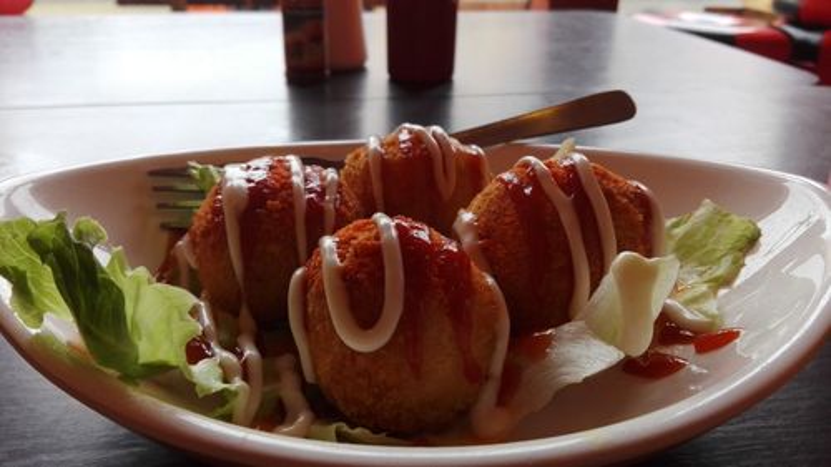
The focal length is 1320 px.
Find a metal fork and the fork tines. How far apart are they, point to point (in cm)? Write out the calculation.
Metal fork: pixel (484, 137), depth ≈ 53.0 cm
Fork tines: pixel (175, 196), depth ≈ 47.1 cm
Offset across the image ≈ 11.6 cm
Depth offset = 53.0 − 47.1 = 5.9 cm
Distance = √(offset across the image² + depth offset²) = √(11.6² + 5.9²) = 13.0 cm
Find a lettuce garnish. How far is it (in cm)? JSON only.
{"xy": [708, 258], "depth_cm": 44.2}
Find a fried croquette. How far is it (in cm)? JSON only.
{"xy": [419, 338], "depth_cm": 35.0}
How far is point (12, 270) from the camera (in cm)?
35.1
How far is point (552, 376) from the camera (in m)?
0.369
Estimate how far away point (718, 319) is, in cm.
39.9
